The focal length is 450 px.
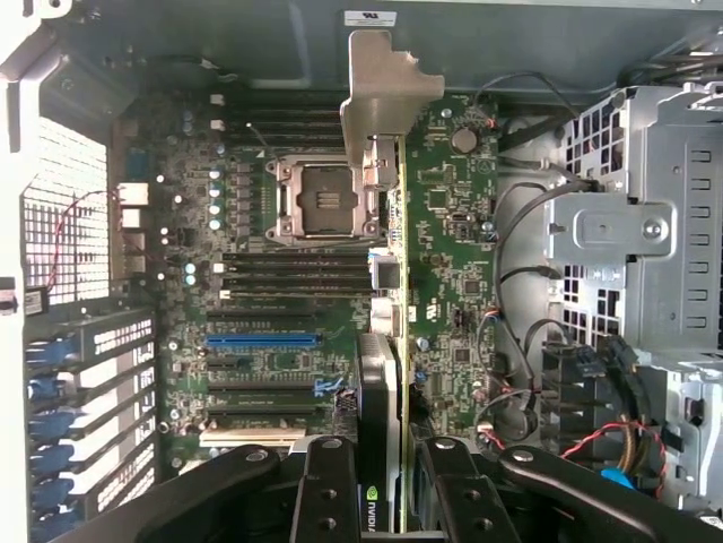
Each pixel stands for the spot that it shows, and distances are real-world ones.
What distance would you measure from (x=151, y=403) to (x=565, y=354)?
321 millimetres

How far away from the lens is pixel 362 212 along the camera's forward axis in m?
0.367

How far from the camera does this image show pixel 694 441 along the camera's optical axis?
0.296 meters

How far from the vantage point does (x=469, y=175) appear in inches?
14.77

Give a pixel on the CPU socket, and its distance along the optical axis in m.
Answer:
(322, 198), 0.368 m

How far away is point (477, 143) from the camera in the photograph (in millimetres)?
373

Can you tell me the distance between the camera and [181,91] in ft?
1.180

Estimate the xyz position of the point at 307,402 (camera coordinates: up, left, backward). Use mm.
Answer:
(-106, 45, -376)

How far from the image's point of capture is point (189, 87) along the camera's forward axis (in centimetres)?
35.5

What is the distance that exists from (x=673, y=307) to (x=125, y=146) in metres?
0.424

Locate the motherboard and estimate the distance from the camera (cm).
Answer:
(453, 227), 37.6 cm

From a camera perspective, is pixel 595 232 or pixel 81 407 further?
pixel 595 232

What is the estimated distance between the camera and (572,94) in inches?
14.34

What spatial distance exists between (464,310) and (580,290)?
94 millimetres

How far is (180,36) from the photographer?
0.286 metres

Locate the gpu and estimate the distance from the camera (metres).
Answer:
(391, 372), 0.135 metres

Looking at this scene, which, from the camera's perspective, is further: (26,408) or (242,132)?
(242,132)

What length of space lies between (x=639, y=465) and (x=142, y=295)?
0.388m

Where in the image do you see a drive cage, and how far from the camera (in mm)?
[634,227], 300 mm

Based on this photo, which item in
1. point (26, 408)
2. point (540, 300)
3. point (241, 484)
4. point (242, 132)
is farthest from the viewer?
point (540, 300)

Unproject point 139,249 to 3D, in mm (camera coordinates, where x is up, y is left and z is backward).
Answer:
(21, 174, -348)
